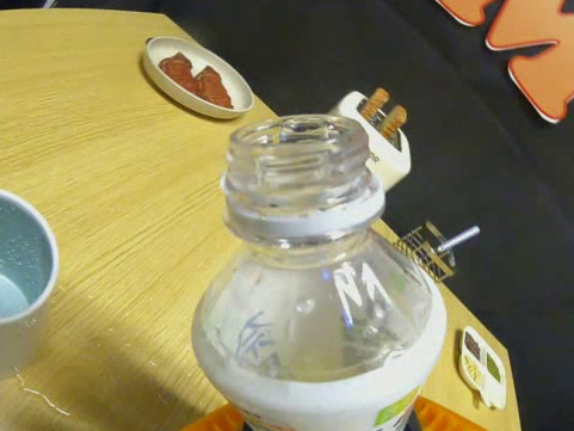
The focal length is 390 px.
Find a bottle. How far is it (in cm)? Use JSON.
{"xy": [320, 319], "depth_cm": 8.1}
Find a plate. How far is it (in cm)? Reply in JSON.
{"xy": [197, 78], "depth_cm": 55.0}
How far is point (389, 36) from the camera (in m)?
0.58
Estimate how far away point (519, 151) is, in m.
0.62
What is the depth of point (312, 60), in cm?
62.6
